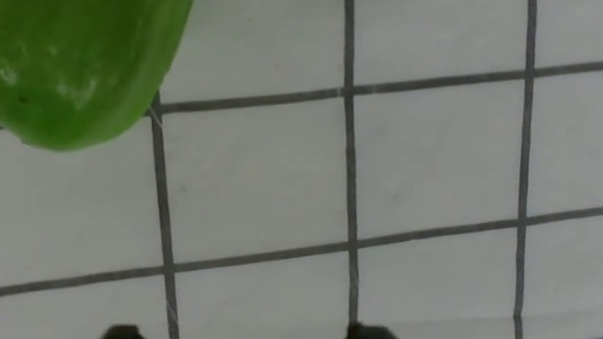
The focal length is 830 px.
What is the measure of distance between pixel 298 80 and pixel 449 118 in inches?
1.63

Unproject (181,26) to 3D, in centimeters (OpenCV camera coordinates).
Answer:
(-2.3, -2.7, 15.8)

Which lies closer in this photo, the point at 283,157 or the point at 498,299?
the point at 283,157

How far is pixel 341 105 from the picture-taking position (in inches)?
8.04

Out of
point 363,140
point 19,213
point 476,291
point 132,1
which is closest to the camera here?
point 132,1

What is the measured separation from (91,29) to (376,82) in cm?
8.4

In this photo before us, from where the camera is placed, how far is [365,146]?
20.9 cm

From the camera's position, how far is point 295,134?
20.3cm

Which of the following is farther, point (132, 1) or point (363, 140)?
point (363, 140)

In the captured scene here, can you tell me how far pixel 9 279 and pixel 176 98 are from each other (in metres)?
0.058

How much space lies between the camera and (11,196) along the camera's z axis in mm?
185

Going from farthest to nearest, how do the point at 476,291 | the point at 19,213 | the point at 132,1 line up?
the point at 476,291, the point at 19,213, the point at 132,1

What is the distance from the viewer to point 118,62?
5.73 inches

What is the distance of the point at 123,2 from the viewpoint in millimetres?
141

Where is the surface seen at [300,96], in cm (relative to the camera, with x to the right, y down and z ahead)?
(0.0, -1.8, 20.1)

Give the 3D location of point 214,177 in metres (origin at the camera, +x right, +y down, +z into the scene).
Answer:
(-0.021, 0.002, 0.199)

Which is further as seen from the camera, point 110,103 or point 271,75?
point 271,75

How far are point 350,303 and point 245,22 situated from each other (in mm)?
78

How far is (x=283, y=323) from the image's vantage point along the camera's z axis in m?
0.214

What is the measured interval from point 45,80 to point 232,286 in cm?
8.4

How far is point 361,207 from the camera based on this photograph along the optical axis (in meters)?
0.213

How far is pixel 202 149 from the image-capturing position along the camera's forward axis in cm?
19.6

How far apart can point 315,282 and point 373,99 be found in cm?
4.9
